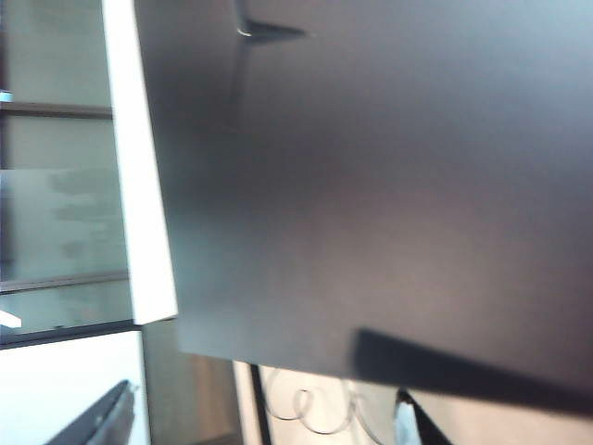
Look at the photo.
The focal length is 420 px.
From the viewpoint of this shot, is pixel (x=72, y=133) under 1.3 m away?

no

Which sits further from the lens, pixel (x=210, y=222) or pixel (x=8, y=170)?

pixel (x=8, y=170)

When you look at this photo, can you tell me which of the two, pixel (x=86, y=84) or pixel (x=358, y=212), is positioned farther away from the camera that took it?

pixel (x=86, y=84)

Estimate, in the real 3D scene, the distance from pixel (x=86, y=84) to pixel (x=482, y=251). [meters] No need to be exact. Digits only.

2.7

